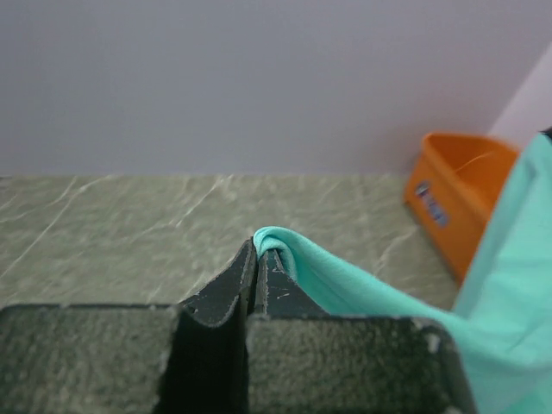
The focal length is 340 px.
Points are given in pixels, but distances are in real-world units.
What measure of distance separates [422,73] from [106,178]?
28.52 inches

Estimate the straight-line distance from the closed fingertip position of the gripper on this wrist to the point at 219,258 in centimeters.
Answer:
49.1

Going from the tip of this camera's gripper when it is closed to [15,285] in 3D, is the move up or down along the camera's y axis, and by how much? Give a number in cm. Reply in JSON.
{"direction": "down", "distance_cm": 10.1}

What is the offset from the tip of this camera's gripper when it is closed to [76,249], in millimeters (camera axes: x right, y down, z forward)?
(-341, 53, 435)

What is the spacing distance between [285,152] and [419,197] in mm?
325

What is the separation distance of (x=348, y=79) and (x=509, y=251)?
0.516 m

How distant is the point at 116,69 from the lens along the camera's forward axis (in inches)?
23.47

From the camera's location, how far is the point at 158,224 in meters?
0.657

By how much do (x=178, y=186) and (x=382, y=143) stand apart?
50.9 cm

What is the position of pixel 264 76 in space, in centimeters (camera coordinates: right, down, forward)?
(-2.1, -26.2, 66.4)

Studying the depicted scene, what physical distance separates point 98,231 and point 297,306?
2.080 feet

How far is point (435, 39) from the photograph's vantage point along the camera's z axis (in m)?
0.687

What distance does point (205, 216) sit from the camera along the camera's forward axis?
69.6 centimetres

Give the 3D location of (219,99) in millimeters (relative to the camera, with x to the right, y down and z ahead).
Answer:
(-111, -220, 677)

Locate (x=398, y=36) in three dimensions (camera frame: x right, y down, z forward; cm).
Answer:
(24.7, -34.4, 66.6)

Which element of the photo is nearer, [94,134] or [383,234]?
[94,134]

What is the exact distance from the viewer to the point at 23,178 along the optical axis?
0.680 metres

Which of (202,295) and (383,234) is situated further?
(383,234)

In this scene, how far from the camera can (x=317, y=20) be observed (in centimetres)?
61.2

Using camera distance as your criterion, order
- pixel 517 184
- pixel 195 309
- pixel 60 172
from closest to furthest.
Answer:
pixel 195 309
pixel 517 184
pixel 60 172

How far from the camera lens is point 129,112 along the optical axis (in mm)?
654

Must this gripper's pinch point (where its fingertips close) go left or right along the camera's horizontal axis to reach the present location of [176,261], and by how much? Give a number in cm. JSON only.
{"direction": "left", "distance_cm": 17.0}

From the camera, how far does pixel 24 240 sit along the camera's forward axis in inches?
22.81

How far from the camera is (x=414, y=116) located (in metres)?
0.813

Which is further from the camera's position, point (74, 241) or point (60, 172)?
point (60, 172)

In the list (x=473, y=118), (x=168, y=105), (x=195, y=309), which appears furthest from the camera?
(x=473, y=118)

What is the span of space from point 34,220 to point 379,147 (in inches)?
30.33
